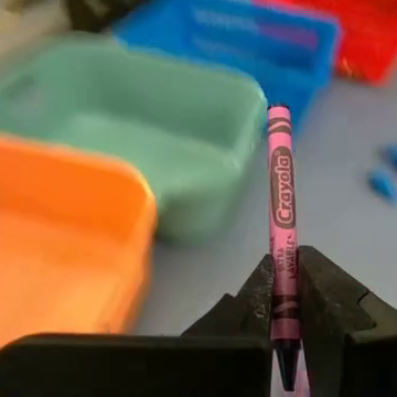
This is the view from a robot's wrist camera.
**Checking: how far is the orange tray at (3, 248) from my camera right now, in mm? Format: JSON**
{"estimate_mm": 211}

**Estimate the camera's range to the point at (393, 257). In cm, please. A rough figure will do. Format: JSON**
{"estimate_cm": 20}

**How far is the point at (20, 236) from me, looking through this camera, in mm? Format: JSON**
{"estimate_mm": 216}

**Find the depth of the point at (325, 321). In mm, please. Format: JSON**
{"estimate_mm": 63}

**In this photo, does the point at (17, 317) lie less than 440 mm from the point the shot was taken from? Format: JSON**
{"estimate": true}

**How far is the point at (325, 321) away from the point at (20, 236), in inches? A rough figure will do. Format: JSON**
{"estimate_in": 8}

